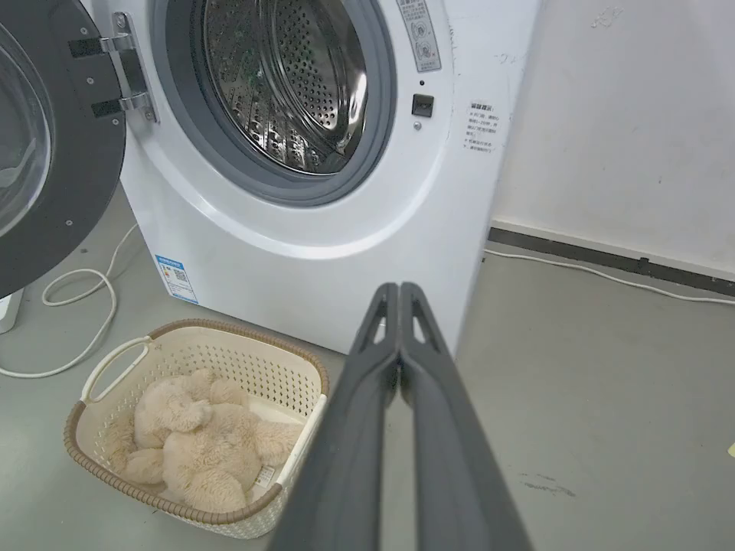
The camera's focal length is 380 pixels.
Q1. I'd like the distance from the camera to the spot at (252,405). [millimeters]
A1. 639 mm.

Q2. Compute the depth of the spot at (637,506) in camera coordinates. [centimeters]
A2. 52.4 cm.

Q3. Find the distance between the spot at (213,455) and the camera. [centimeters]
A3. 48.8 cm.

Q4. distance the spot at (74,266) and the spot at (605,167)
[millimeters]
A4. 1296 mm.

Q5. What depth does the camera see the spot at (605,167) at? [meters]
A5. 0.823 m.

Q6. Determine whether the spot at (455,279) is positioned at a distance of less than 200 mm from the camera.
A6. No.

